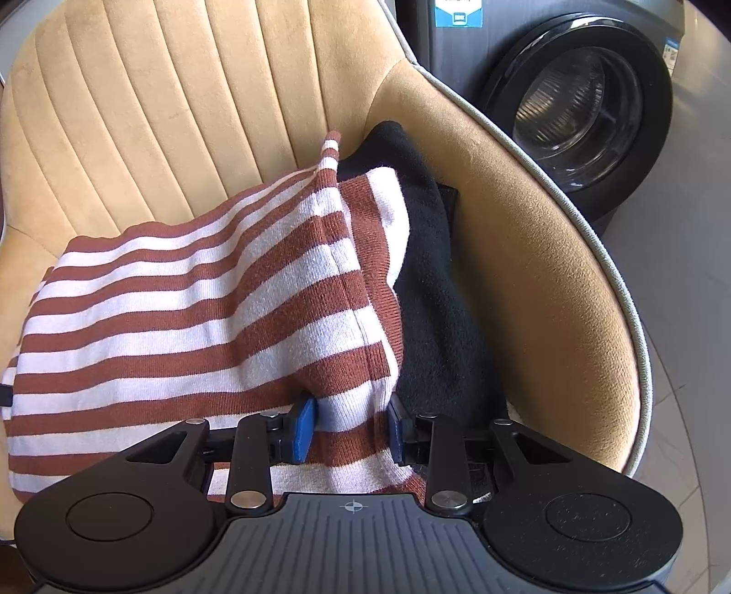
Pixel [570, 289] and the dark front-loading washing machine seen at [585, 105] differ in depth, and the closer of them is pixel [570, 289].
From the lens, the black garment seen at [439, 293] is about 0.172 meters away.
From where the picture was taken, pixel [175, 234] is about 0.253 meters away.
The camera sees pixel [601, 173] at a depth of 0.506 meters.
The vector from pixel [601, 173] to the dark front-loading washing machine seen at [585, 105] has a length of 0.142 meters.
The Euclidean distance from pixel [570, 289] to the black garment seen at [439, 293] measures 0.068 meters.
